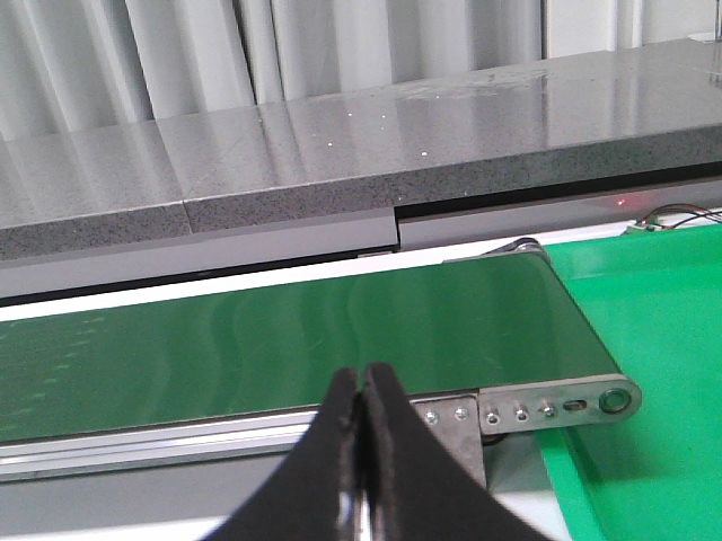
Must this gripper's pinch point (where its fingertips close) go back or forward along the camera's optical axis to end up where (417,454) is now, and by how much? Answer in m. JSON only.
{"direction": "back", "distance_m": 0.037}

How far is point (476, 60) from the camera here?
3.675ft

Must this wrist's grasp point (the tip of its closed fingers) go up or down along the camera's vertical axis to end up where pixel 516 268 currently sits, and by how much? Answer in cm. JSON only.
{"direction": "up", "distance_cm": 2.4}

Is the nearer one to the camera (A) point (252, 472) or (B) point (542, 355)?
(B) point (542, 355)

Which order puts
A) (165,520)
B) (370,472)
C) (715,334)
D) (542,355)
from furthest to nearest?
(715,334), (165,520), (542,355), (370,472)

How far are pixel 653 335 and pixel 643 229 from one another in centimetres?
17.4

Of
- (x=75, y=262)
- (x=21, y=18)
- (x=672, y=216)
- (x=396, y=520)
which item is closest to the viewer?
(x=396, y=520)

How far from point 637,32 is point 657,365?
0.929 m

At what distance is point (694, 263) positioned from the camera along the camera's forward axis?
496 millimetres

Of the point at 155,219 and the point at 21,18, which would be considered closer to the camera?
the point at 155,219

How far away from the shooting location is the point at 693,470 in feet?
1.009

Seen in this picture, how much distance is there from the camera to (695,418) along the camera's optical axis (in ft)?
1.114

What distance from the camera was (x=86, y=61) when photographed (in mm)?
1141

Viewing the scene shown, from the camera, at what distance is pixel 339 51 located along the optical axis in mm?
1145

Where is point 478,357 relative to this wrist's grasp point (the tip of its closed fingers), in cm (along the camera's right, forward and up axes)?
(6.6, 20.1, -2.5)

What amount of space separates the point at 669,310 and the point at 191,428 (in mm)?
369

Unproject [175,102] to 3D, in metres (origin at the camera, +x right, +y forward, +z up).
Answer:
(-0.383, 1.176, 0.327)

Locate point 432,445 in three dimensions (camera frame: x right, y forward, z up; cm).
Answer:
(1.1, 8.2, -2.8)

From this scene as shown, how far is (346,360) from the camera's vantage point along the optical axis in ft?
1.105

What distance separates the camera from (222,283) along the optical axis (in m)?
0.626

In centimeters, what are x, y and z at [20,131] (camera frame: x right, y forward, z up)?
(-72.8, 121.4, 27.3)

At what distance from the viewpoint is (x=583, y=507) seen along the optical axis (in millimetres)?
270

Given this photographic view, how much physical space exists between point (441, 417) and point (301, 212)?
1.139 ft

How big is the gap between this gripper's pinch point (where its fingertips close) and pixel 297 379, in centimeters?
21.8

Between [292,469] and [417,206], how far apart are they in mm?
551

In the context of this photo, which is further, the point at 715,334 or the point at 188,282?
the point at 188,282

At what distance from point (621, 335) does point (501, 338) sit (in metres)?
0.149
